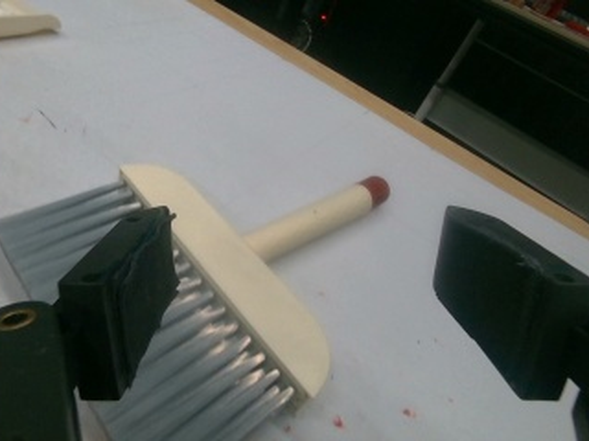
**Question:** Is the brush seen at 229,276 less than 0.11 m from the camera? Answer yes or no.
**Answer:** No.

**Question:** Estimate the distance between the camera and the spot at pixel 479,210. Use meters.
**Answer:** 0.372 m.

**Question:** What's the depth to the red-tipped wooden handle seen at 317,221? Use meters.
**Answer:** 0.253 m.

